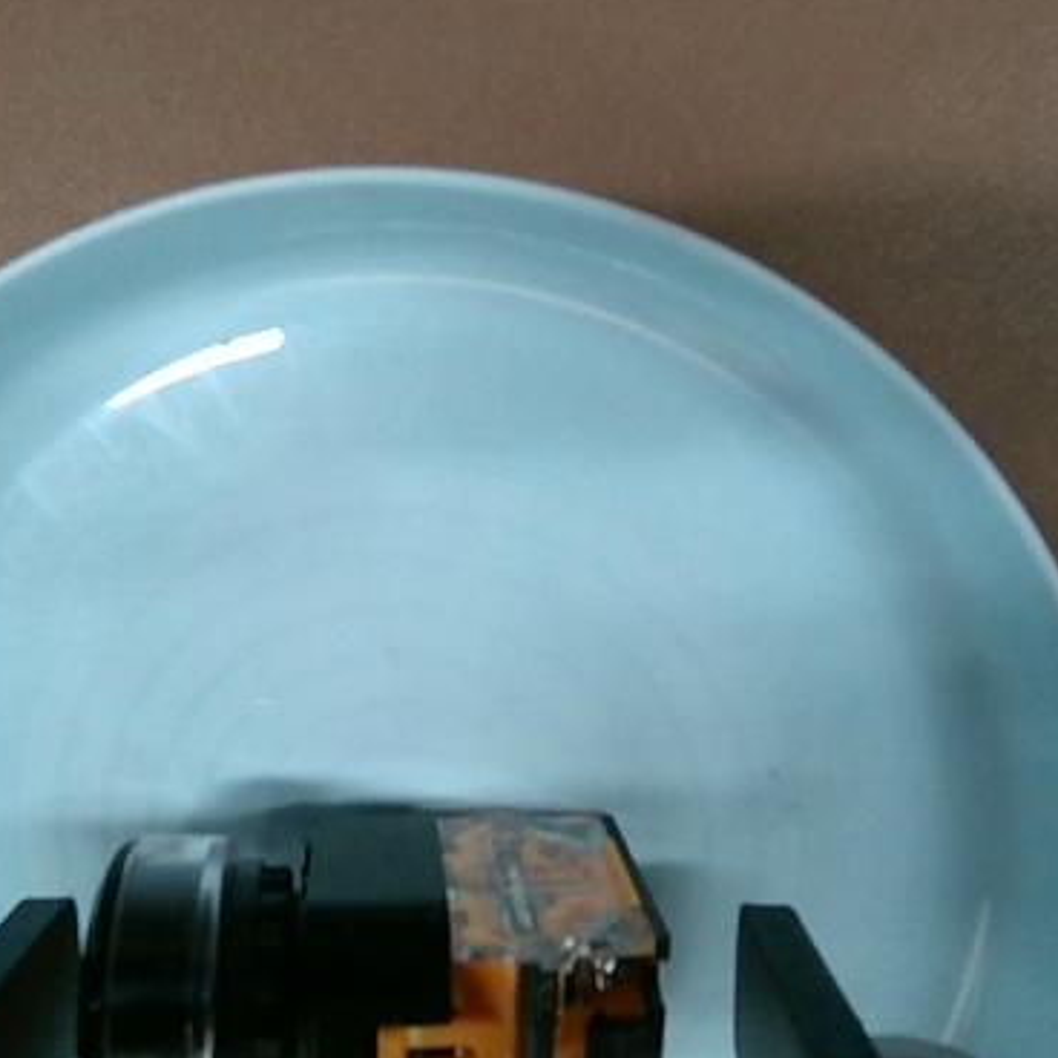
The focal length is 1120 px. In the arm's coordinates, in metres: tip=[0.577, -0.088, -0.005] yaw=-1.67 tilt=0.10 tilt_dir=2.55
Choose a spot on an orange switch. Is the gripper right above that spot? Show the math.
Orange switch: pixel (412, 978)
Going straight down, the gripper lands at: (407, 965)
Offset right in the picture ≈ 0.005 m
Offset up in the picture ≈ 0.021 m
Picture right, in the arm's axes = (cos(yaw), sin(yaw)) = (cos(-1.67), sin(-1.67)) = (-0.099, -0.995)
Picture up, in the arm's axes = (-sin(yaw), cos(yaw)) = (0.995, -0.099)
Move = offset right · picture right + offset up · picture up = 0.005 · (-0.099, -0.995) + 0.021 · (0.995, -0.099) = (0.020, -0.007) m
Target = tip + move = (0.577, -0.088) + (0.020, -0.007) = (0.597, -0.095) m
Distance to move = √(0.020² + (-0.007)²) = 0.021 m
Lined up (within 0.02 m)? 0.021 ≥ 0.02, so no
